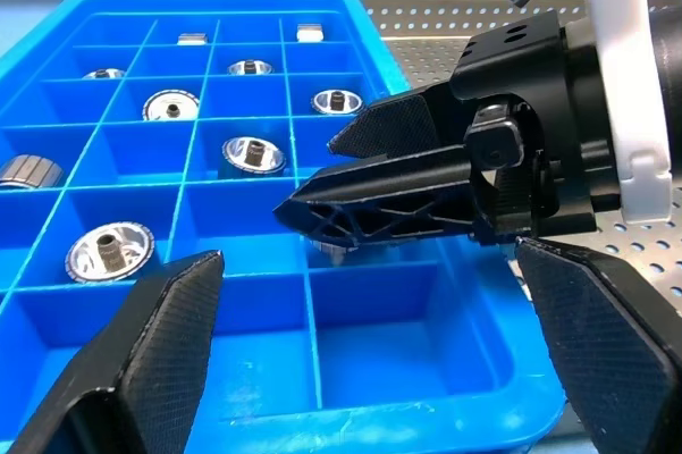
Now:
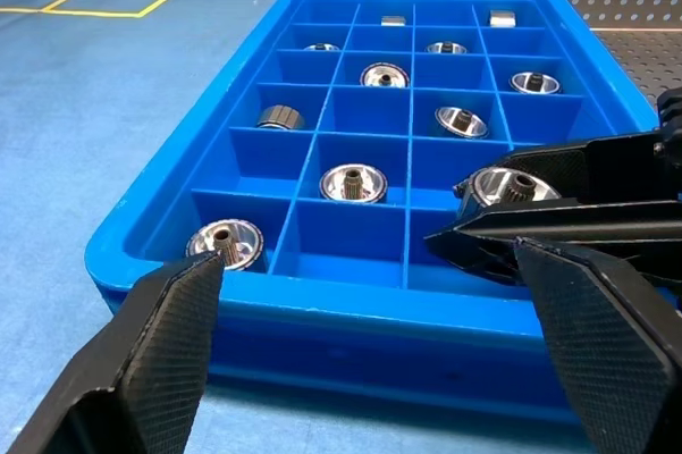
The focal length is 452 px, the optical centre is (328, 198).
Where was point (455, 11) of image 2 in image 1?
[262, 26]
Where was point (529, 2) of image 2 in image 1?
[336, 15]
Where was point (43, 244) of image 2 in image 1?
out of view
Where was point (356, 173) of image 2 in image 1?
[111, 237]
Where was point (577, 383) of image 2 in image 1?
on the gripper
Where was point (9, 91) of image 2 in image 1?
out of view
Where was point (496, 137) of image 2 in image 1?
[291, 169]
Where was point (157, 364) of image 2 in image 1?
on the gripper
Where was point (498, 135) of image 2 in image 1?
[292, 167]
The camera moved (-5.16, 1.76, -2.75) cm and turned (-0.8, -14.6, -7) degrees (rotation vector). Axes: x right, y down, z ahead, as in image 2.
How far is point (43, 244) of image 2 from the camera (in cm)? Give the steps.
Match in image 1: out of view, so can't triangulate
Depth by eye ≈ 24.5 cm
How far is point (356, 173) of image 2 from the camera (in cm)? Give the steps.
Match in image 1: (111, 237)
Lens distortion: small
Without the rotation = (111, 237) rotated by (0.8, 14.6, 7) degrees = (237, 210)
Parallax in x = 237 − 356 = -119 px
Pixels from centre = 237 − 328 = -91 px
Depth = (focal length × move right − pixels from centre × move ahead) / parallax = (452 × (-5.16) − (-91) × (-2.75)) / (-119) = (-2332.32 − 250.25) / (-119) = -2582.57 / (-119) = 21.7 cm
